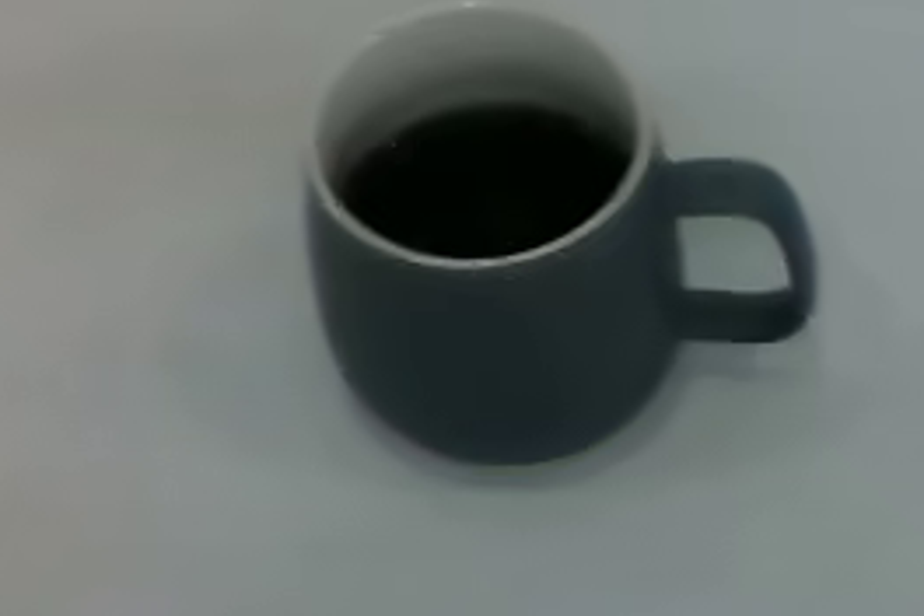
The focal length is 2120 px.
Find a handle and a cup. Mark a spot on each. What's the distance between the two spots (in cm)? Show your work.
Handle: pixel (705, 187), depth ~ 52.3 cm
Cup: pixel (477, 134), depth ~ 50.5 cm
Offset in the image plane ~ 5.5 cm
Depth offset = 52.3 - 50.5 = 1.8 cm
Total distance = sqrt(offset in the image plane**2 + depth offset**2) = sqrt(5.5**2 + 1.8**2) = 5.8 cm
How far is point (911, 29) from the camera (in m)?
0.567
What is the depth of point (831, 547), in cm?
49.1
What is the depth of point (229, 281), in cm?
51.9
